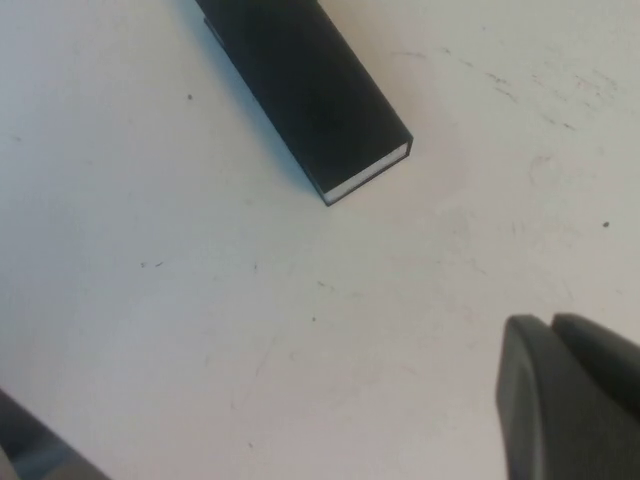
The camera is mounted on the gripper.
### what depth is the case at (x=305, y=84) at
40.0cm

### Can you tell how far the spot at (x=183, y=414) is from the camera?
42.0cm

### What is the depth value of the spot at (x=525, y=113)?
41.8cm

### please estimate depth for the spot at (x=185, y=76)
45.7cm

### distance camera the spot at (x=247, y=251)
43.3cm

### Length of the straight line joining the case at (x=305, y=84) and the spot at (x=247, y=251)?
12.2cm

